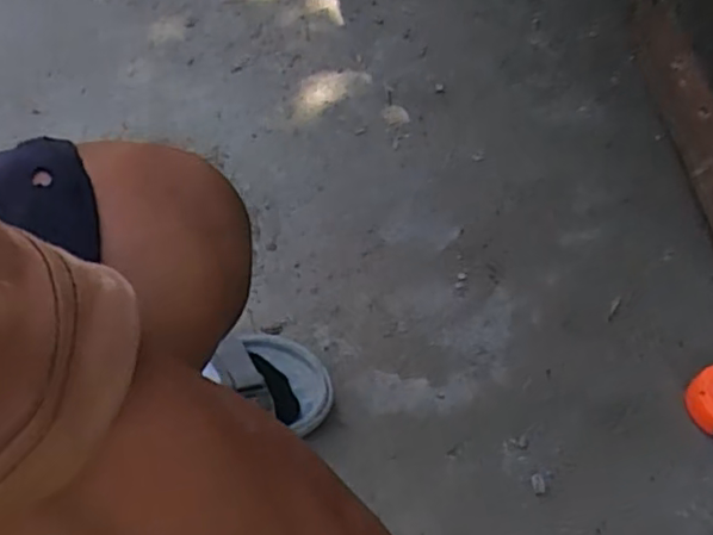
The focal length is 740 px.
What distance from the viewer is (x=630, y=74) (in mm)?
928

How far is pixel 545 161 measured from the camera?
86.2 centimetres

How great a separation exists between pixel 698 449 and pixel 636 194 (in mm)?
299

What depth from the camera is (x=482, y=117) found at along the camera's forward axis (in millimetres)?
894

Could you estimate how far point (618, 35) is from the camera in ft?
3.19

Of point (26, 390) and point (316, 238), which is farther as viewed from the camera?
point (316, 238)

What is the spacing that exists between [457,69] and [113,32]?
1.455 feet

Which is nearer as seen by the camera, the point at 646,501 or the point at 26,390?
the point at 26,390

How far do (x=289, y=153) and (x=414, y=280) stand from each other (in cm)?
21.7

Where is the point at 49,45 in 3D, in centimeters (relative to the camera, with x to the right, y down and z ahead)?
(-42.3, -30.6, 103.1)

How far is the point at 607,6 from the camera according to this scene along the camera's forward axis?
3.360 feet

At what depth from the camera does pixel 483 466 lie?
0.66 meters

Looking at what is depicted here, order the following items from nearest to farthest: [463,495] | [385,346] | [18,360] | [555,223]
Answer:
[18,360], [463,495], [385,346], [555,223]

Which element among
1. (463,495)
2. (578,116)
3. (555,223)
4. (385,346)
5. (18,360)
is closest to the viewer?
(18,360)

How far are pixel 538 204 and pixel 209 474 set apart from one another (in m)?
0.69

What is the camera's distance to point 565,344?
0.73 m

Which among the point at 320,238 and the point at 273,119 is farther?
the point at 273,119

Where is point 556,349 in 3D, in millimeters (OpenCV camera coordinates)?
(198, 82, 728)

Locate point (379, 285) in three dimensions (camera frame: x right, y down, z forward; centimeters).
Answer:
(2.4, 1.9, 76.1)

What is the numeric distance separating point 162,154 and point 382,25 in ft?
2.42

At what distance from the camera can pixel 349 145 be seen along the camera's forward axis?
85.9cm

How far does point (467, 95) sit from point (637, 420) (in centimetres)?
44.0

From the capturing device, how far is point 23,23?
3.390ft
